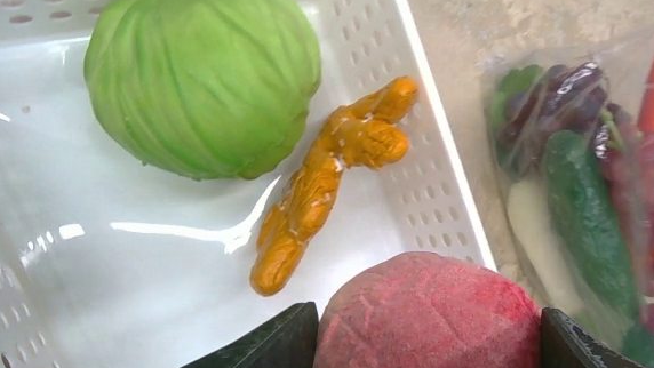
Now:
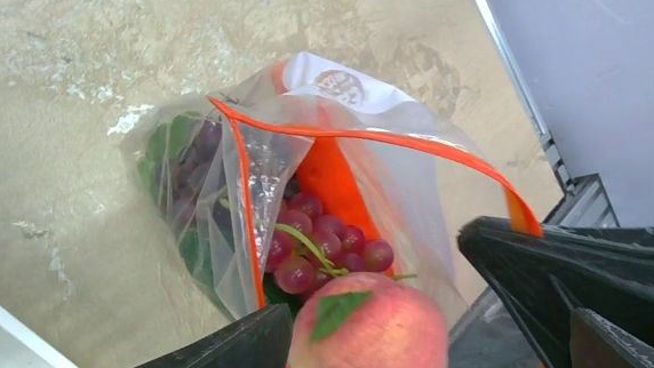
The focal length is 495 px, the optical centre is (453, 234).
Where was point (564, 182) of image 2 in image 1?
out of view
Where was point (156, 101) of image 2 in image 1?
[509, 53]
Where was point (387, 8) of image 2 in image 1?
out of view
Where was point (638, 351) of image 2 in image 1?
on the gripper
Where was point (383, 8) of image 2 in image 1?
out of view
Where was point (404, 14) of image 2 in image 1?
out of view
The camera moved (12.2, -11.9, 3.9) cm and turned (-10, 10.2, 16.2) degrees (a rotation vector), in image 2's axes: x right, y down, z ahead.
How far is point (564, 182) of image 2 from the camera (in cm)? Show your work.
Match in image 1: out of view, so can't triangulate
Depth by eye ≈ 64.0 cm
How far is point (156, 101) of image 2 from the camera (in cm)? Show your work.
Match in image 1: (509, 53)
Lens distortion: small
Without the rotation = (509, 53) rotated by (10, -10.2, -16.2) degrees = (352, -50)
Disparity in x = 352 - 156 = 196 px
Pixels from centre = 352 - 453 = -101 px
Depth = (focal length * move right - pixels from centre * move ahead) / disparity = (495 * 12.2 - (-101) * 3.9) / 196 = (6039 - (-393.9)) / 196 = 6432.9 / 196 = 32.8 cm
